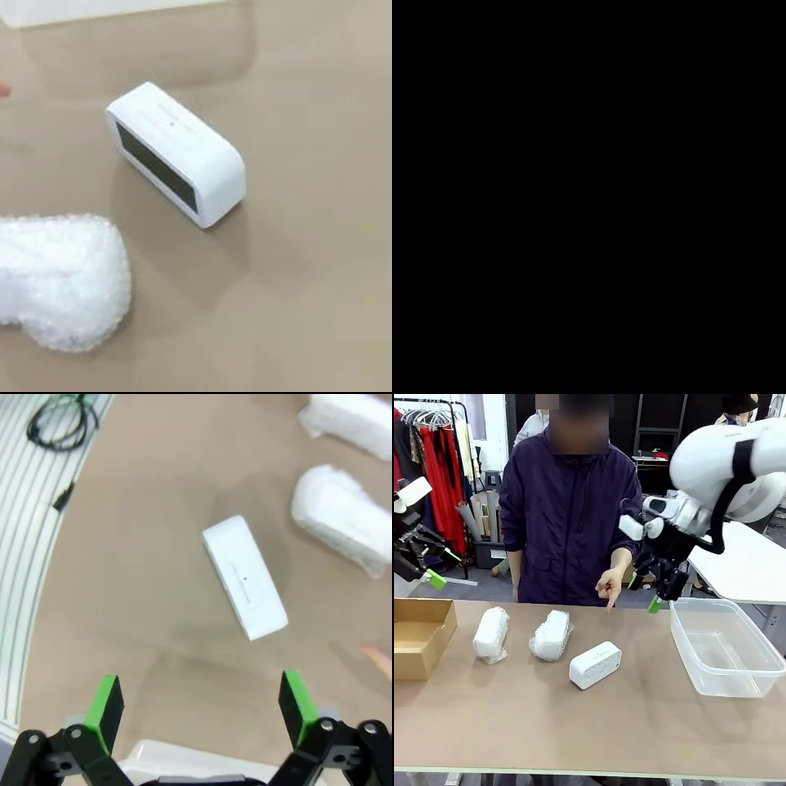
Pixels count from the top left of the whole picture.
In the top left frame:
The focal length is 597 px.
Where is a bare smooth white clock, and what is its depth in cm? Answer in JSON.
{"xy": [174, 153], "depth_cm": 47.4}
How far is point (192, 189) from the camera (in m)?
0.475
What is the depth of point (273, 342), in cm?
47.1
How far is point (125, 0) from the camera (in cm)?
64.4
